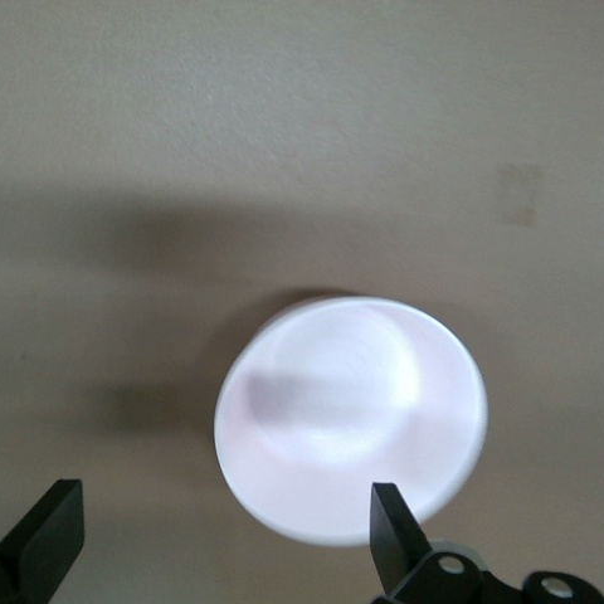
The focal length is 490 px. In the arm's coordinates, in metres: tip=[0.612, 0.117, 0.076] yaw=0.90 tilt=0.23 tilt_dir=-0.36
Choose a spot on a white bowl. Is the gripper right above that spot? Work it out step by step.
White bowl: pixel (354, 393)
Going straight down, the gripper lands at: (226, 374)
Gap right in the image ≈ 0.067 m
Gap up in the image ≈ -0.014 m
Image right, in the arm's axes = (cos(yaw), sin(yaw)) = (cos(0.90), sin(0.90)) = (0.622, 0.783)
Image up, in the arm's axes = (-sin(yaw), cos(yaw)) = (-0.783, 0.622)
Move = gap right · image right + gap up · image up = 0.067 · (0.622, 0.783) + (-0.014) · (-0.783, 0.622) = (0.053, 0.044) m
Target = tip + move = (0.612, 0.117) + (0.053, 0.044) = (0.665, 0.161) m
Length of the move = √(0.053² + 0.044²) = 0.069 m
Lined up (within 0.02 m)? 0.069 ≥ 0.02, so no
